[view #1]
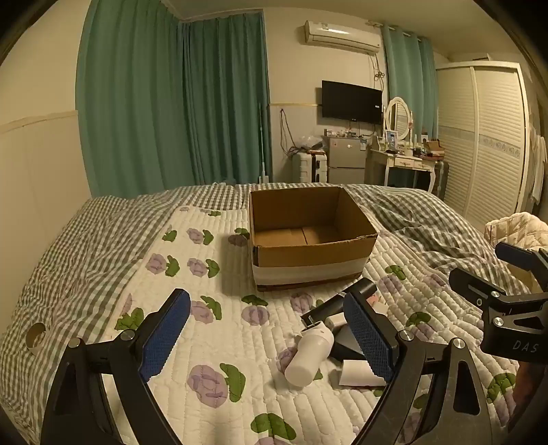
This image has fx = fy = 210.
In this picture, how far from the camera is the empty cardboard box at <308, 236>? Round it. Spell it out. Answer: Forty-nine centimetres.
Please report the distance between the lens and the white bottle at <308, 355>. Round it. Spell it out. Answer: Twenty centimetres.
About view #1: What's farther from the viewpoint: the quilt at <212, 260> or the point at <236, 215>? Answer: The point at <236, 215>.
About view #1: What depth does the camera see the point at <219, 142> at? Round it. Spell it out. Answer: Two hundred fifteen centimetres.
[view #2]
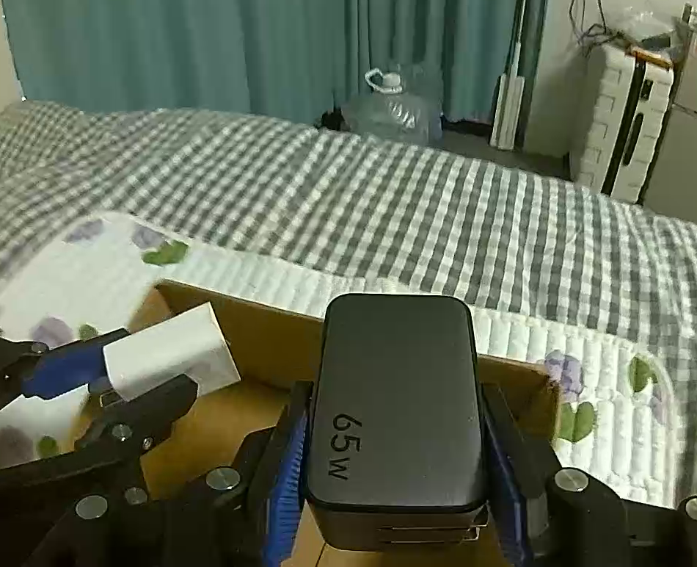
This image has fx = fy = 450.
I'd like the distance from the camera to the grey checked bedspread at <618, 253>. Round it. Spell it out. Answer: Thirty-six centimetres.
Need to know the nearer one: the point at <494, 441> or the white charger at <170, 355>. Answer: The point at <494, 441>.
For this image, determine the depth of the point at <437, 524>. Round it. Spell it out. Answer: Nine centimetres.
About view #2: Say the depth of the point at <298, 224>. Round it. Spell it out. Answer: Forty-two centimetres.
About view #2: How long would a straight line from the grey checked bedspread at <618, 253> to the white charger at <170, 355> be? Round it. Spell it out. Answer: Thirty-seven centimetres.
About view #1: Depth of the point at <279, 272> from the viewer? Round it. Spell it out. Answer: Thirty-four centimetres.
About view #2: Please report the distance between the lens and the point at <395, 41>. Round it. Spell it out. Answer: One hundred ninety centimetres.
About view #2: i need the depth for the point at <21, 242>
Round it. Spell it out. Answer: Thirty-three centimetres.
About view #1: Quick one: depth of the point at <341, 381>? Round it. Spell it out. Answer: Twenty centimetres.
